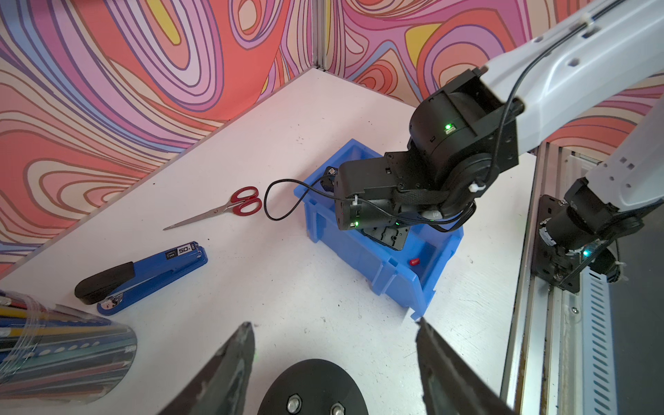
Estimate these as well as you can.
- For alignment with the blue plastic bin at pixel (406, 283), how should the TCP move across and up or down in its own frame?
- Move the gripper 0.095 meters right and 0.132 meters down.
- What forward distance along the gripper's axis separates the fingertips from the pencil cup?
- Roughly 0.085 meters ahead of the tips.
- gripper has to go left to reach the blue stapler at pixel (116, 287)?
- Yes.
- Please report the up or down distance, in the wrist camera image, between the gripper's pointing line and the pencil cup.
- Roughly 0.147 meters down.
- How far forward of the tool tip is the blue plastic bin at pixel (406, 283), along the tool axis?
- Approximately 0.162 meters.
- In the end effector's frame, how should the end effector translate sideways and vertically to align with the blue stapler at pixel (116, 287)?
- The sideways and vertical offset from the gripper's axis to the blue stapler at pixel (116, 287) is 0.304 meters left and 0.156 meters down.
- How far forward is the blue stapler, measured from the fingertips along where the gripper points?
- 0.178 meters along the approach axis.
